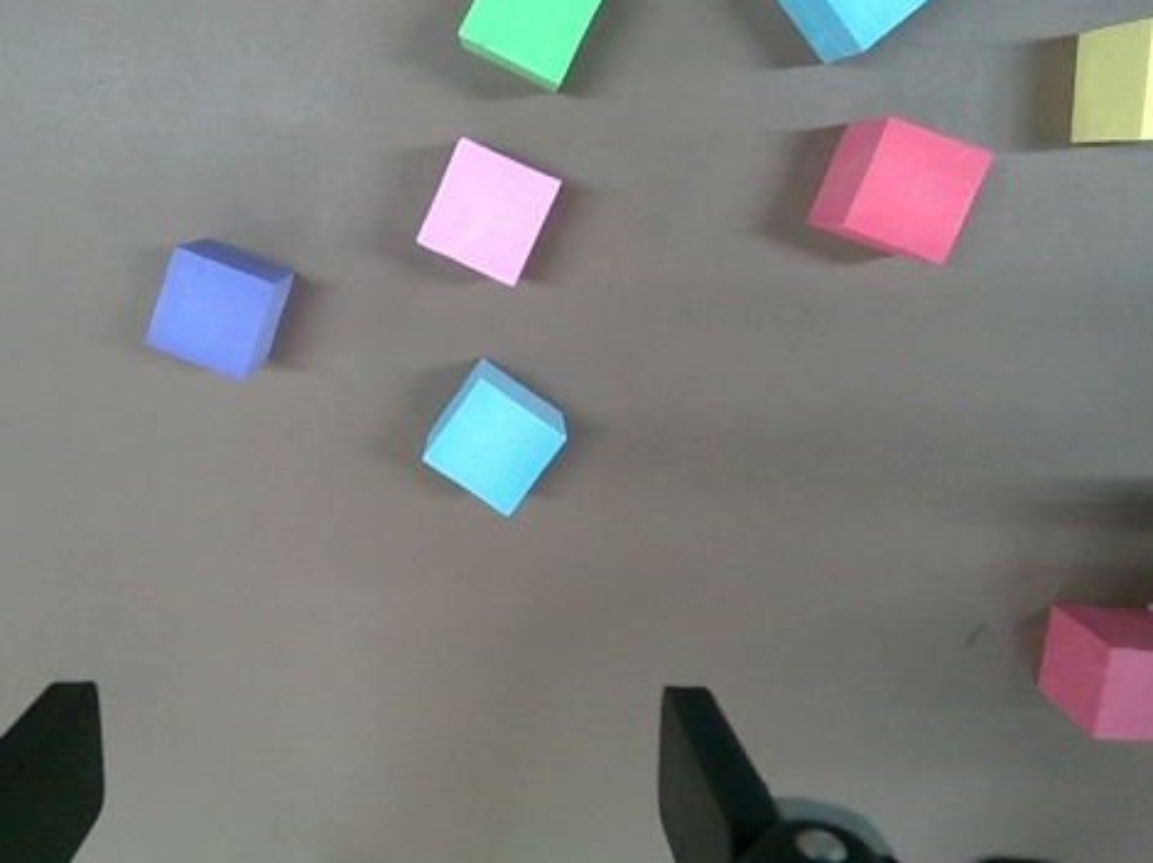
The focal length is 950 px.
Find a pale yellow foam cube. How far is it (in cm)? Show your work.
Pixel: (1144, 72)
Endpoints: (1144, 20), (1144, 138)
Size in the image = 138 − 20 = 118 px
Real size ≈ 5.9 cm
Distance from the camera = focal length × real size ÷ size in the image = 950 × 5.9 ÷ 118 = 47.5 cm
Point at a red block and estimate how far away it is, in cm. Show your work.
Pixel: (904, 182)
Endpoints: (831, 162), (967, 213)
Size in the image = √((967 − 831)² + (213 − 162)²) = 145 px
Real size ≈ 7.7 cm
Distance from the camera = focal length × real size ÷ size in the image = 950 × 7.7 ÷ 145 = 50.4 cm
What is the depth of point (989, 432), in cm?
58.7
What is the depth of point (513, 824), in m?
0.666
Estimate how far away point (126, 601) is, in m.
0.643
